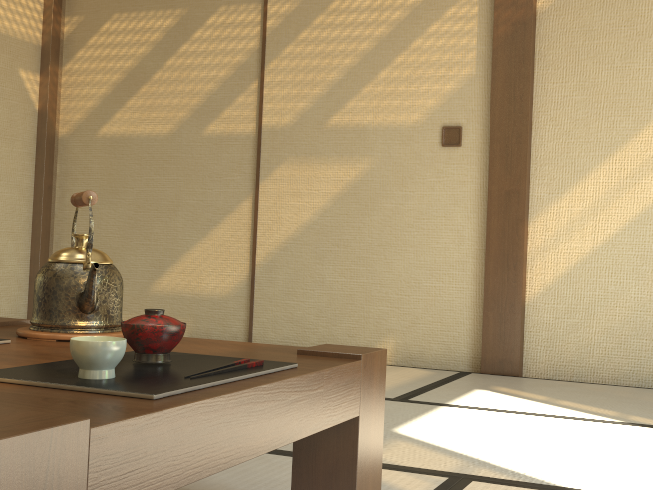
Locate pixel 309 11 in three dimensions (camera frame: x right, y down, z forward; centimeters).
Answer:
(-9, -123, 468)

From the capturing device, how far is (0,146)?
5.05 meters

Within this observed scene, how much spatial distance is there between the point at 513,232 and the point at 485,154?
423mm

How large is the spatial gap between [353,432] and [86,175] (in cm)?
402

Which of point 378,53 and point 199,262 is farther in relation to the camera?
point 199,262

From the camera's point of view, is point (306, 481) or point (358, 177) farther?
point (358, 177)

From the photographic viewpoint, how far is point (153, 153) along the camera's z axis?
5087 mm

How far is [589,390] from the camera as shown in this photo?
3.70m

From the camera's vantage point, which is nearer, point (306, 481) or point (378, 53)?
point (306, 481)

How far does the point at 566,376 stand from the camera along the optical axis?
407cm

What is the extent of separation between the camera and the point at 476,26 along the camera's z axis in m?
4.30

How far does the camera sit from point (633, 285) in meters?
3.95

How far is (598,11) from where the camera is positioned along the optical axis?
405 cm

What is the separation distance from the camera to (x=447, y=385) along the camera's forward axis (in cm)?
371

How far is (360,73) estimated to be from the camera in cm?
455

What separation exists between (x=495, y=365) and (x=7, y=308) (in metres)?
2.80

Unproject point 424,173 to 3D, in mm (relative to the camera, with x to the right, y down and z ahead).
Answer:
(489, -359, 4392)

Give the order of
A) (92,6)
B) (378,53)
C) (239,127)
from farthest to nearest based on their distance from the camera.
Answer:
(92,6) → (239,127) → (378,53)

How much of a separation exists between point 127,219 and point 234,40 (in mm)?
1192

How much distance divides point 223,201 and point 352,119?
87 centimetres

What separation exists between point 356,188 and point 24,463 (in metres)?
3.76

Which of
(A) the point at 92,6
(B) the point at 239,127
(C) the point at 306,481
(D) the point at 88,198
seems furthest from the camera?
(A) the point at 92,6

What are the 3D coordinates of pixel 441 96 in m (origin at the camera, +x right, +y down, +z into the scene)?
(0.57, -0.74, 4.37)
